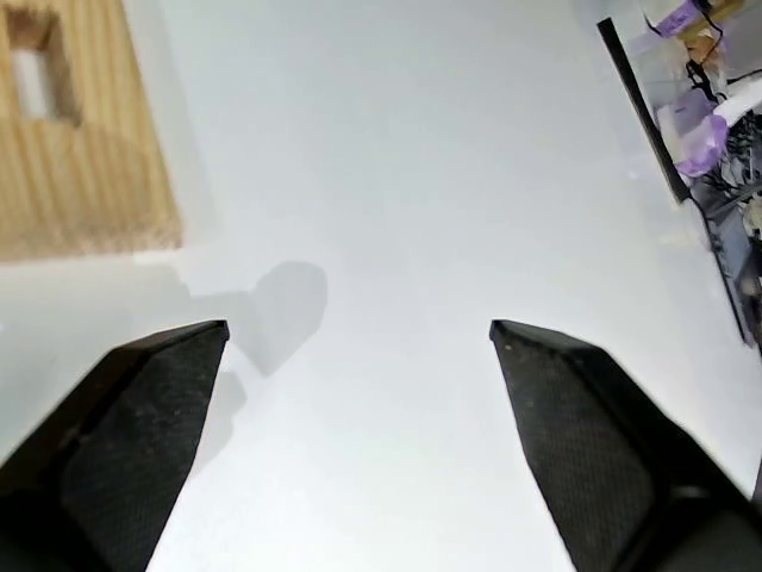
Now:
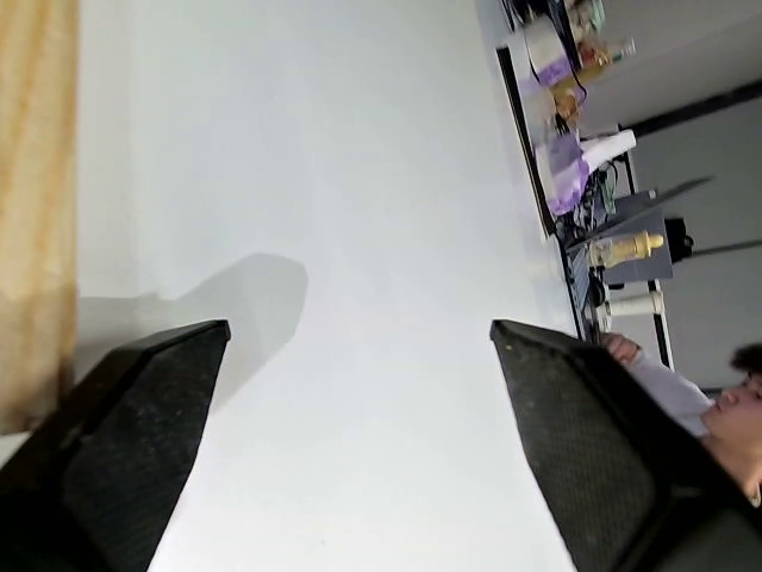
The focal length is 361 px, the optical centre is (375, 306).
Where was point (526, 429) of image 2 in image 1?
on the gripper
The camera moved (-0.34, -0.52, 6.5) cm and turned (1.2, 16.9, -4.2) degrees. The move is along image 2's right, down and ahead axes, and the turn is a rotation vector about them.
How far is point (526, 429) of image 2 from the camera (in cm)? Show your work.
In image 1: it moves with the camera, so can't triangulate
Depth by eye ~ 8.3 cm
